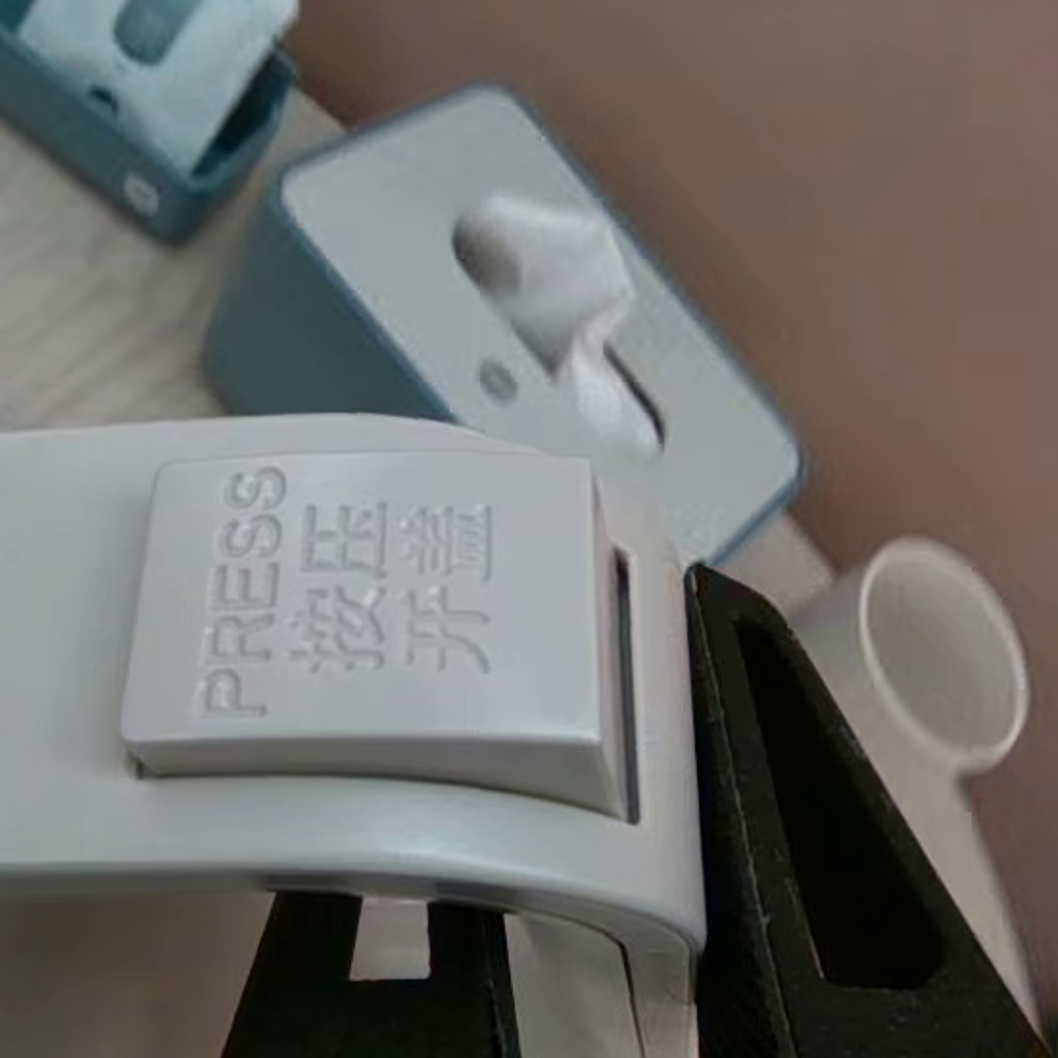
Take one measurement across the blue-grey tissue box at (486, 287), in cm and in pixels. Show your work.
Physical size ~ 16.5 cm
Edges: (254, 212), (749, 374)
Size in pixels = sqrt((749 - 254)**2 + (374 - 212)**2) = 521 px
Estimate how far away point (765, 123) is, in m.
0.432
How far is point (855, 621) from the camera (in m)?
0.388
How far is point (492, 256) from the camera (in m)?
0.365
